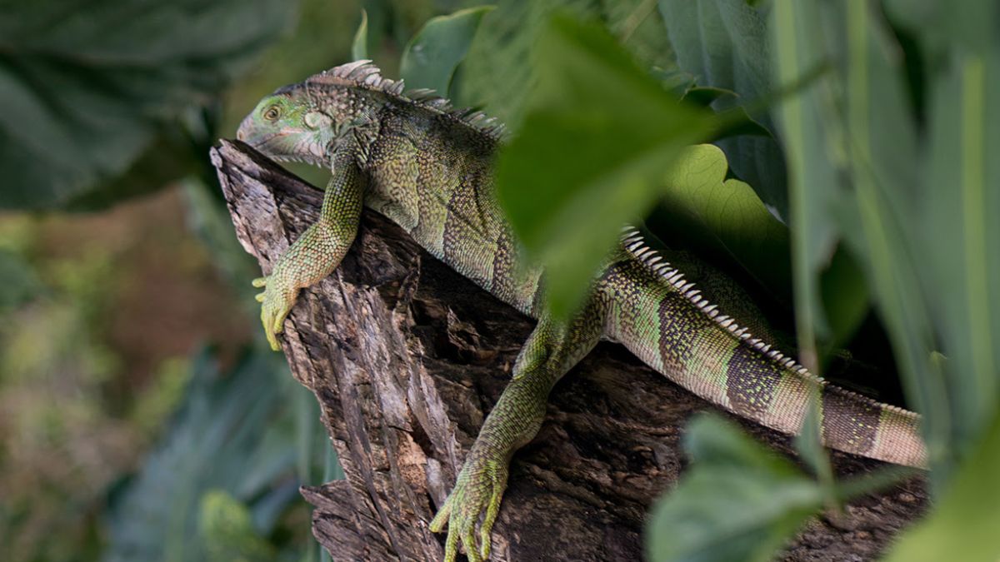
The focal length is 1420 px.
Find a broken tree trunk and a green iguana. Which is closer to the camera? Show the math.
Broken tree trunk: at (452, 376), depth ≈ 84.8 cm
Green iguana: at (482, 245), depth ≈ 95.7 cm
Compare the depths: 84.8 < 95.7
Answer: broken tree trunk
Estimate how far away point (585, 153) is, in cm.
48.0
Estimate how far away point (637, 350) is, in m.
0.891
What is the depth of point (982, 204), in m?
0.507
